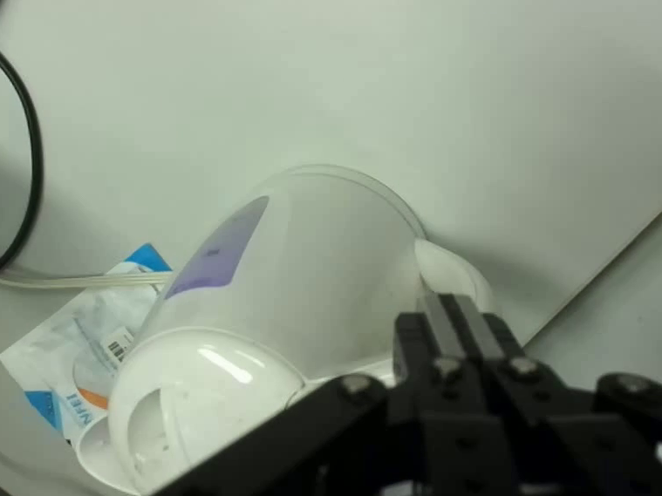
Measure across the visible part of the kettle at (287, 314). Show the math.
Real size ≈ 25.7 cm
Edges: (86, 468), (415, 217)
Apparent size = √((415 - 86)² + (468 - 217)²) = 414 px
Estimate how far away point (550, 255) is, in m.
0.449
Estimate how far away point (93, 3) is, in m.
0.466
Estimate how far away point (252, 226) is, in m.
0.348
